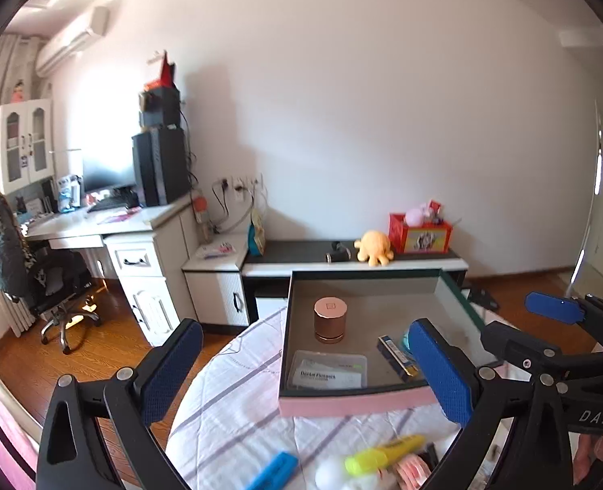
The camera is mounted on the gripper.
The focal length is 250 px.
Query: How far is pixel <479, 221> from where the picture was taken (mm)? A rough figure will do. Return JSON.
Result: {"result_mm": 1429}
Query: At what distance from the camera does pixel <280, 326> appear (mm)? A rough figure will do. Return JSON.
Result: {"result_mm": 380}
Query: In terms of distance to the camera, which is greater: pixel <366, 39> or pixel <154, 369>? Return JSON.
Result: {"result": "pixel <366, 39>"}
